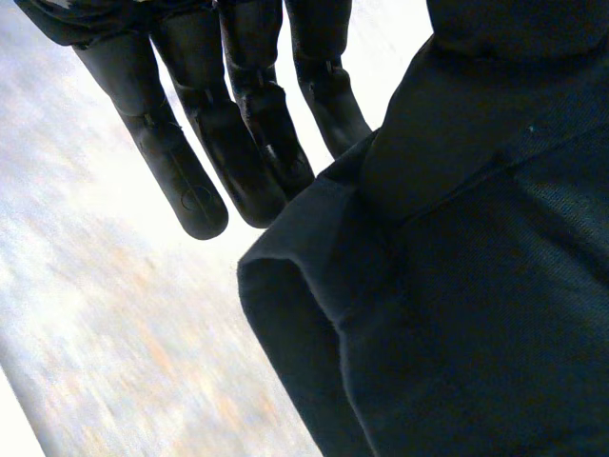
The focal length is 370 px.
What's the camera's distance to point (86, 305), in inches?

26.2 inches

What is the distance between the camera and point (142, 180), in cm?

73.6 centimeters

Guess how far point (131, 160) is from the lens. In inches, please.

29.3 inches

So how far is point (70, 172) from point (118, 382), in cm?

41.1 centimeters

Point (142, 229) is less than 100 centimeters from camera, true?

yes

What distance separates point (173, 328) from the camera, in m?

0.660 meters

